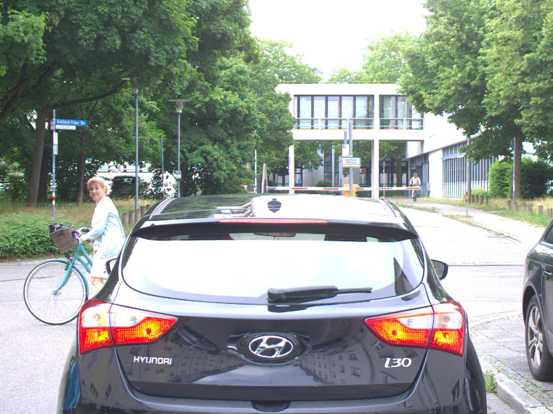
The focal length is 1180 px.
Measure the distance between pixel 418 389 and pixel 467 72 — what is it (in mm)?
43804

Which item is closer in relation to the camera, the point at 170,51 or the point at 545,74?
the point at 170,51

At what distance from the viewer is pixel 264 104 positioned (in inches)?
2302

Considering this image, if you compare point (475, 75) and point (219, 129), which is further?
point (219, 129)

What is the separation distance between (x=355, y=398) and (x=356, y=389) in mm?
41

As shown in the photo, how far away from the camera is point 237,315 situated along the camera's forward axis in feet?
14.8

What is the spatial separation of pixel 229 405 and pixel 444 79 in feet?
155

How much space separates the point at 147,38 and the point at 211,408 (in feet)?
85.0

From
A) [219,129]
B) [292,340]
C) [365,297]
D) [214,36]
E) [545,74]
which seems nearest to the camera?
[292,340]

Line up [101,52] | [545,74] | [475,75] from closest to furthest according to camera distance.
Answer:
[101,52] → [545,74] → [475,75]

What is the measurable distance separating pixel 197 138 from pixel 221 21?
21.6 meters

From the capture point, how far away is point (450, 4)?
160 feet

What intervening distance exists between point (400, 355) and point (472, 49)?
150ft

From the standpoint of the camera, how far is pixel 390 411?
4.41 meters

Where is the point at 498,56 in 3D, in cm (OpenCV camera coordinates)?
(895, -605, 4765)

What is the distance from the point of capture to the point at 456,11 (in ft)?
159

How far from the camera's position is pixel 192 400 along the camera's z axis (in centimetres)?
443

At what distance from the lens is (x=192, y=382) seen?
4.44 metres

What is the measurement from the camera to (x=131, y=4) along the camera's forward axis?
2857 cm

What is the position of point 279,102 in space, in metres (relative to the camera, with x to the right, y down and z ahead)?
(0.18, -5.60, 64.04)

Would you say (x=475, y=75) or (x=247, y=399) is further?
(x=475, y=75)

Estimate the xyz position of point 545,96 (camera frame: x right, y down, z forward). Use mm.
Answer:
(9581, -3917, 42007)

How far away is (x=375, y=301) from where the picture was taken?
16.1 ft
